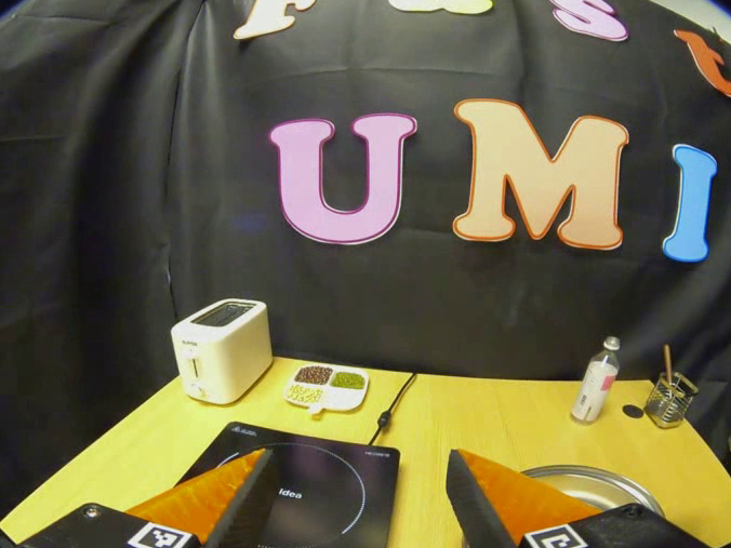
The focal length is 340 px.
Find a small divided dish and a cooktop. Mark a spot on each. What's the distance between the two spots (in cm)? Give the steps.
Small divided dish: pixel (327, 388), depth ≈ 64.7 cm
Cooktop: pixel (309, 516), depth ≈ 31.6 cm
Offset in the image plane ≈ 8.7 cm
Depth offset = 64.7 - 31.6 = 33.1 cm
Total distance = sqrt(offset in the image plane^2 + depth offset^2) = sqrt(8.7^2 + 33.1^2) = 34.2 cm
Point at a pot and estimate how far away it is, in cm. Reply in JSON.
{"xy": [589, 481], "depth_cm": 31.6}
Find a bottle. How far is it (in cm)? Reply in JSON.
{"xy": [594, 383], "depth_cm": 49.4}
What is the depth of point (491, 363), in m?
0.690
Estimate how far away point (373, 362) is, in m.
0.750
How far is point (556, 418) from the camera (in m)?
0.552
